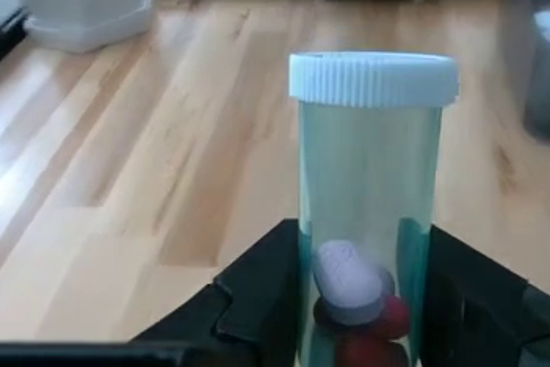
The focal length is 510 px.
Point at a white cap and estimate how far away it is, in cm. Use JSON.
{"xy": [370, 80], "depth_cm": 7.5}
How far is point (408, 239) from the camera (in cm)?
8.4
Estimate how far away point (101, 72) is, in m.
0.481
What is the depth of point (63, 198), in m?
0.357
